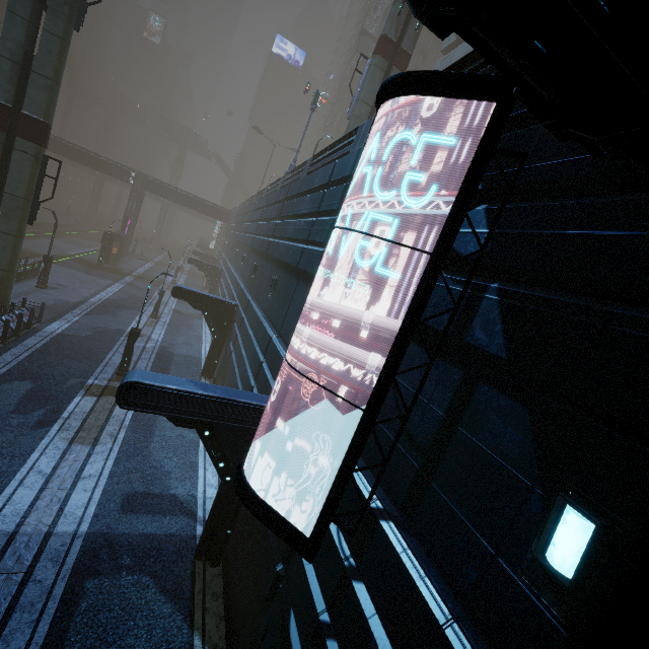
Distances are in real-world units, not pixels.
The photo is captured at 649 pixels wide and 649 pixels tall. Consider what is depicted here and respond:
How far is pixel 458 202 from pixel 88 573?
10866 millimetres

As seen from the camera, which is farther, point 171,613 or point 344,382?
point 171,613

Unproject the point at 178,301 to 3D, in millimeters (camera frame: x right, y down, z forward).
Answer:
(-15653, -2454, 34906)

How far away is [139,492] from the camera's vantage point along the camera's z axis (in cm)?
1025

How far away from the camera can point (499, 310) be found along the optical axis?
3445mm

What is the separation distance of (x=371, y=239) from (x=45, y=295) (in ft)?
85.3

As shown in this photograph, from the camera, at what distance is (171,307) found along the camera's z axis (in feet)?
104

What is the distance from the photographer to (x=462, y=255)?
4.15 m

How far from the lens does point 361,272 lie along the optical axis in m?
6.48

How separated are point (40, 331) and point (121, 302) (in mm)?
10105

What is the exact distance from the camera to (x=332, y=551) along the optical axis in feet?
15.7

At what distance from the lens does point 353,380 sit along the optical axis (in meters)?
6.01

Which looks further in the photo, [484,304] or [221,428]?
[221,428]

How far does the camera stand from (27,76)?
1416 centimetres

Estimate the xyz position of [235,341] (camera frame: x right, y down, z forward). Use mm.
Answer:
(-4529, 854, 16562)

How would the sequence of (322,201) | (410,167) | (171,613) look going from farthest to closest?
(322,201) > (171,613) > (410,167)

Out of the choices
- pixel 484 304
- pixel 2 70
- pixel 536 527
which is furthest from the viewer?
pixel 2 70

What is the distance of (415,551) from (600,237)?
3.71 m

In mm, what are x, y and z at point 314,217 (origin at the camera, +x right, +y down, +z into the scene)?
(-331, -3678, 11156)

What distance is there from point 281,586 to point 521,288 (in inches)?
248

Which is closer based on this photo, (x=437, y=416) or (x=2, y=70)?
(x=437, y=416)

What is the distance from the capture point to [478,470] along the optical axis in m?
3.38

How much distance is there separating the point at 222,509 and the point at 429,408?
23.7ft
